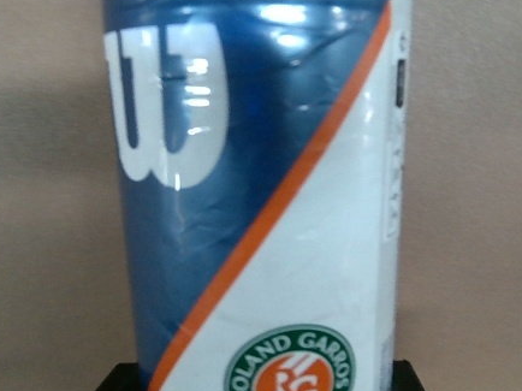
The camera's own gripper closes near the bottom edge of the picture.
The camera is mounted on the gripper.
The distance from the fingertips to the can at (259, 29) is 0.120 meters.
